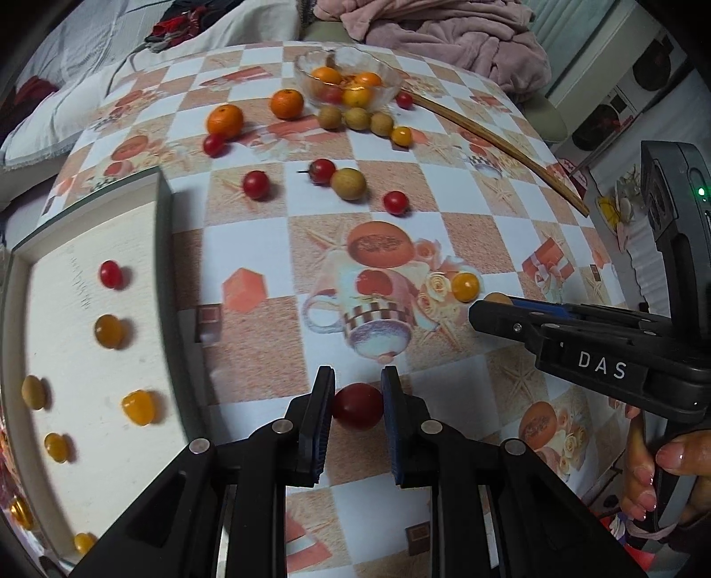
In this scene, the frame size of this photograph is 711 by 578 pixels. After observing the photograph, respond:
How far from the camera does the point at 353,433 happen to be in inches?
6.11

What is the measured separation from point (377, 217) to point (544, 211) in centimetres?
23.4

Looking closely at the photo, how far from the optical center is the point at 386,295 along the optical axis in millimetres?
189

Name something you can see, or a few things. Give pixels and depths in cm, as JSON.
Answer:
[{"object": "tomato", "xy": [358, 407], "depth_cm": 10.6}]

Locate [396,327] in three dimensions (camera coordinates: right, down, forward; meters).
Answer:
(0.026, 0.016, 0.183)

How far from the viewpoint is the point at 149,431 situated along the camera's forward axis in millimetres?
121

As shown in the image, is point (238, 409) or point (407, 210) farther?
point (407, 210)

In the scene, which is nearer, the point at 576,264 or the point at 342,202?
the point at 342,202

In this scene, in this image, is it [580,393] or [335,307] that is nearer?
[335,307]

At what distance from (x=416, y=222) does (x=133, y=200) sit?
243 millimetres

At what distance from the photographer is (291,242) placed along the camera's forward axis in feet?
0.615

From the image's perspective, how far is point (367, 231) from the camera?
204mm

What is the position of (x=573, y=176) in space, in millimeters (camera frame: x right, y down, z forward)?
(1271, -752, 1119)

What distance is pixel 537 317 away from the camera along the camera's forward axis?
11.4 centimetres

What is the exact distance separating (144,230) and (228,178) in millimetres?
83

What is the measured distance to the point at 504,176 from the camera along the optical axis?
277 millimetres

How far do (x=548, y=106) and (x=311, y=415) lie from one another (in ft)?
3.799

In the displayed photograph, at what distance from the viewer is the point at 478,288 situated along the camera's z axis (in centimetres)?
19.1
